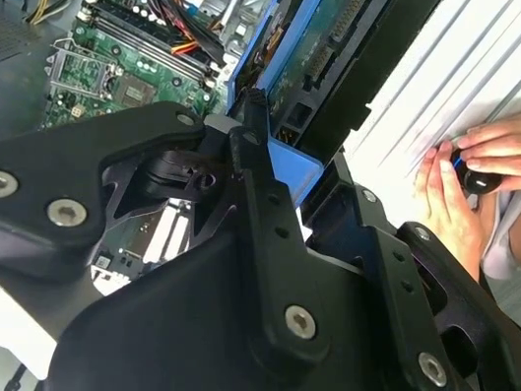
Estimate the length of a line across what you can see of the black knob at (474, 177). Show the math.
Actual size ≈ 5.7 cm
Edge pixels: (452, 163), (495, 190)
Size in the image = sqrt((495 - 452)^2 + (190 - 163)^2) = 51 px
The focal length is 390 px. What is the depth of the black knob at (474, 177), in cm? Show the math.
Depth = focal length * actual size / size in the image = 390 * 5.7 / 51 = 43.6 cm
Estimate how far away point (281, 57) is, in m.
0.148
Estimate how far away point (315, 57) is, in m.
0.120
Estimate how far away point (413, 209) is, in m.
0.526
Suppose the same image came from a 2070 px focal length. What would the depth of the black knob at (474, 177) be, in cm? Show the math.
Depth = focal length * actual size / size in the image = 2070 * 5.7 / 51 = 231.4 cm
